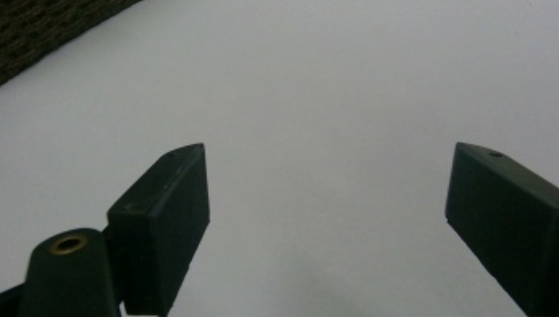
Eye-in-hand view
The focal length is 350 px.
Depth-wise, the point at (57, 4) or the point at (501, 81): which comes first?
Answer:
point at (501, 81)
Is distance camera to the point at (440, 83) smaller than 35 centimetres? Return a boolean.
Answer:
True
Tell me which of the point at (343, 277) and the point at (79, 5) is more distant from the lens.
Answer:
point at (79, 5)
